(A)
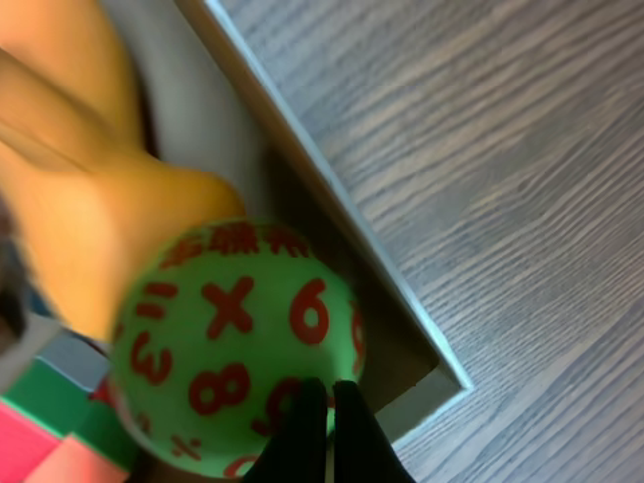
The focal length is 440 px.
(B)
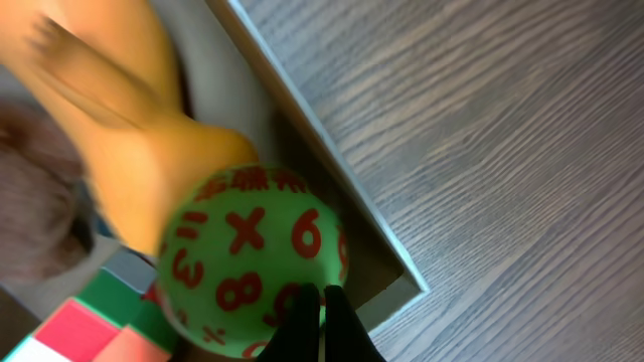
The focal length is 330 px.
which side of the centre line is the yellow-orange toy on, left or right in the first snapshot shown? Left.
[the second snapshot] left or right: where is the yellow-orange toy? Left.
